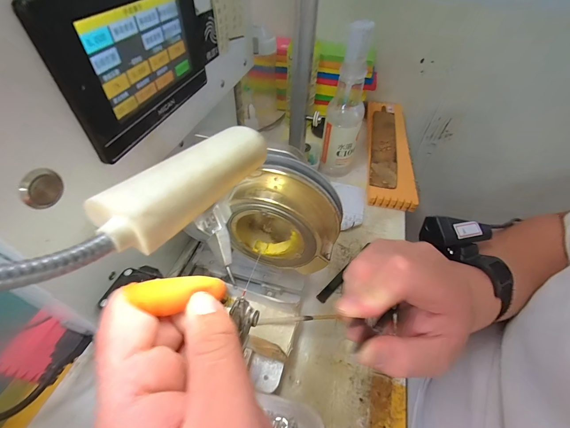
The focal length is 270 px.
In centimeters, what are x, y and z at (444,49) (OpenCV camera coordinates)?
(29.9, -30.8, 50.1)

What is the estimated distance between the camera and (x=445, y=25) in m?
0.458

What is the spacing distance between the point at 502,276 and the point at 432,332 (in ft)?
0.420

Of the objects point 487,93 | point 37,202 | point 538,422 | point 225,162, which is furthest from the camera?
point 487,93

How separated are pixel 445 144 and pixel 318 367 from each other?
61.9 cm

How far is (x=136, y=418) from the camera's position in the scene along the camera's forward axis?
9.8 cm

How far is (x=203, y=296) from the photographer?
13.9 centimetres

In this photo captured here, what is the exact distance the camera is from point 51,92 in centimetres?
13.5

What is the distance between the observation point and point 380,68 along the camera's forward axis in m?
0.585

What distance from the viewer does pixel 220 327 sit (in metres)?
0.119

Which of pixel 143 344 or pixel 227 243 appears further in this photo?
pixel 227 243

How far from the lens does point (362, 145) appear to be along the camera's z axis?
55.7 cm

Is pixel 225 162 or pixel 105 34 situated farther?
pixel 105 34

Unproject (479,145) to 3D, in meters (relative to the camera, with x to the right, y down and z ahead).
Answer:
(0.471, -0.167, 0.648)

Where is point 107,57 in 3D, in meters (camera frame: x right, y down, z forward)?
(-0.103, -0.091, 0.156)

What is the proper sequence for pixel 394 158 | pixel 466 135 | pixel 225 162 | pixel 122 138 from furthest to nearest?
pixel 466 135 > pixel 394 158 > pixel 122 138 > pixel 225 162

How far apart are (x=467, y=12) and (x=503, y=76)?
162mm

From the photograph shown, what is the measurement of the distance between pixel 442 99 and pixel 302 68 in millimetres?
418

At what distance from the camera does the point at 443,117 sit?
61.2cm

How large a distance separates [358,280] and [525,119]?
25.95 inches

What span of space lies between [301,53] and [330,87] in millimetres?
274

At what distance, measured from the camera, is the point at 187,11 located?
0.212 metres
